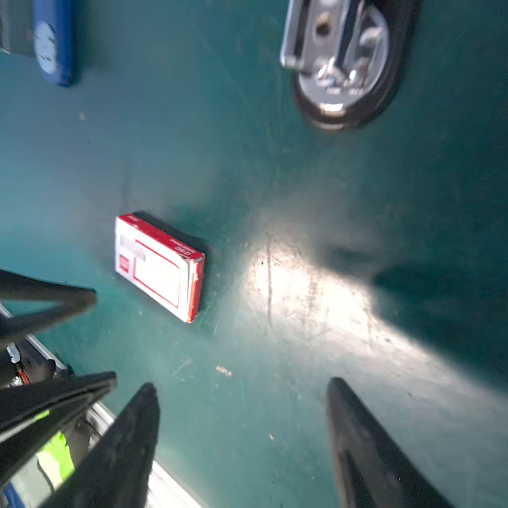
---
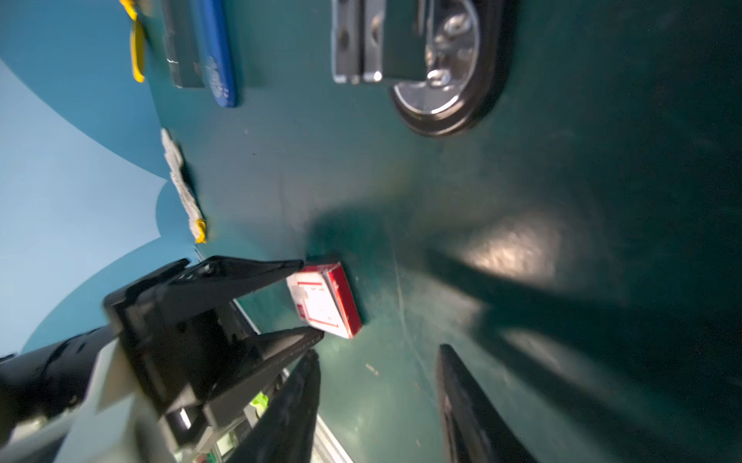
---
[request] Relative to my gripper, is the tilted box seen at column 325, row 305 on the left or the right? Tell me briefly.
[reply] The tilted box seen at column 325, row 305? left.
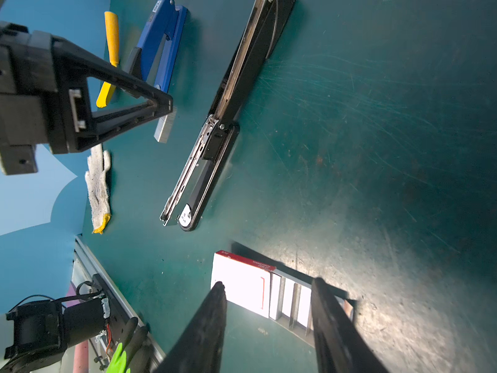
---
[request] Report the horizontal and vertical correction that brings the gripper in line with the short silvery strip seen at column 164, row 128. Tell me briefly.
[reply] The offset is 9.6 centimetres left and 3.0 centimetres up.
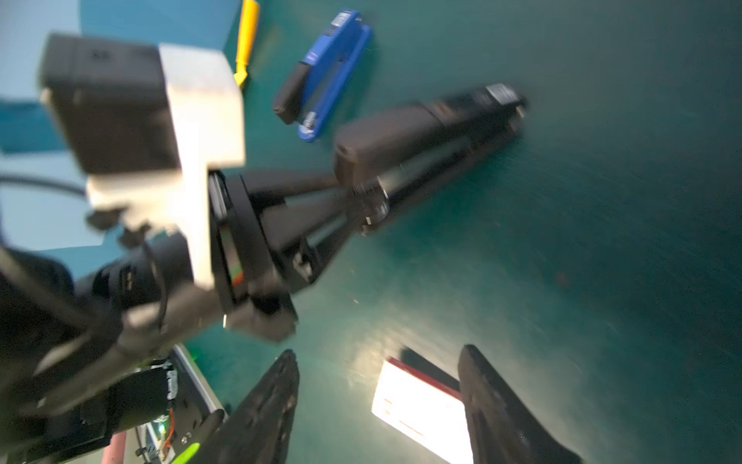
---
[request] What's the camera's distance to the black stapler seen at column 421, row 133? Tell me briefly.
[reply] Its depth is about 15.1 centimetres.
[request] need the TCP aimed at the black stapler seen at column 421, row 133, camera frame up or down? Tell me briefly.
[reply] That's a move up.
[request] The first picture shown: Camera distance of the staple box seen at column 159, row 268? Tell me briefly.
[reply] Around 16.7 centimetres.
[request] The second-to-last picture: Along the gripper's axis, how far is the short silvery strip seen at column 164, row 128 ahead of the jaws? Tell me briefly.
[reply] 14.1 centimetres.
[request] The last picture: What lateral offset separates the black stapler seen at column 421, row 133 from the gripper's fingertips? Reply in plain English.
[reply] 3.0 centimetres right to line up with the black stapler seen at column 421, row 133.
